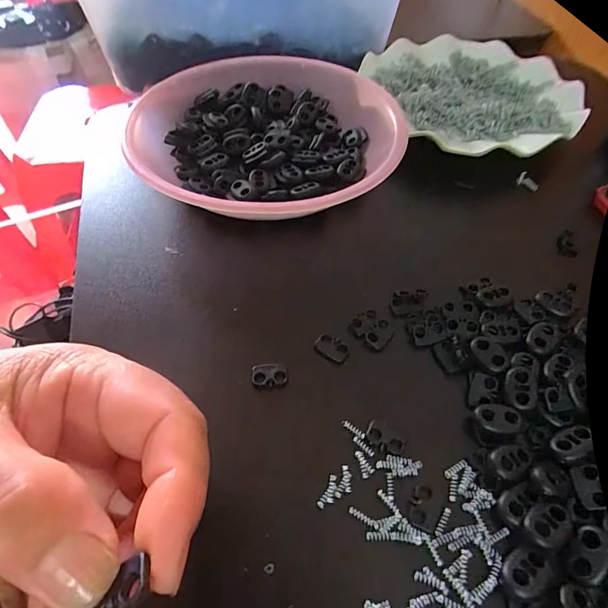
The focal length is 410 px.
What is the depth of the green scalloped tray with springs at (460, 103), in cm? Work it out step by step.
Endpoints: (358, 72), (585, 99)
True size ≈ 19.5 cm
Size in pixels = √((585 - 358)² + (99 - 72)²) = 229 px
Depth = focal length · true size / size in pixels = 410 · 19.5 / 229 = 34.9 cm
